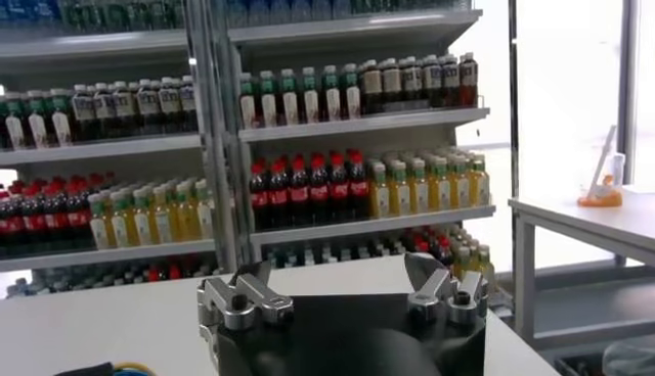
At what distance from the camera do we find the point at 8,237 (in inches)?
44.70

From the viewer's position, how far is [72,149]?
1125 mm

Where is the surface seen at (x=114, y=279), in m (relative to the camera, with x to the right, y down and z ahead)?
(-0.823, 0.332, 1.276)

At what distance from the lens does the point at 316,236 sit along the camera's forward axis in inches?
46.66

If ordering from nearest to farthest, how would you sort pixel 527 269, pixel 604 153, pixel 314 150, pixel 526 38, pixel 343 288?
pixel 343 288
pixel 604 153
pixel 527 269
pixel 314 150
pixel 526 38

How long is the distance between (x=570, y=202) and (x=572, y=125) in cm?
107.8

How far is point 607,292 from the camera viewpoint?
1.940 m

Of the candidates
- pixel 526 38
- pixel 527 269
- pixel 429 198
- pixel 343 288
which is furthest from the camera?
pixel 526 38

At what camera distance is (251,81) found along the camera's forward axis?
1.157 meters

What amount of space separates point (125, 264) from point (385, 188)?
1.072 metres

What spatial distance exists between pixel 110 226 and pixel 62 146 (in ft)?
1.012

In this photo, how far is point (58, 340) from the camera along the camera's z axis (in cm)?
47.8

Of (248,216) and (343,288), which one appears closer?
(343,288)

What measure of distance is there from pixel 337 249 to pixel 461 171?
55.8 centimetres

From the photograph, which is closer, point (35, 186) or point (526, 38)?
point (35, 186)

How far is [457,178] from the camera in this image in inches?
47.46

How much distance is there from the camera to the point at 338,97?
3.855ft

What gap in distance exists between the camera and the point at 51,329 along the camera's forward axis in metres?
0.513

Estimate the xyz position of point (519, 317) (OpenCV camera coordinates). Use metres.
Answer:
(0.602, 0.402, 1.078)

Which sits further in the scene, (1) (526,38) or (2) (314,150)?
(1) (526,38)

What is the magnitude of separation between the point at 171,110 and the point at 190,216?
367 millimetres

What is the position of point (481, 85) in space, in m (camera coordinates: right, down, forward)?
(0.703, -0.499, 1.580)

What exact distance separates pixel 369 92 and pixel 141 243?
0.949 meters
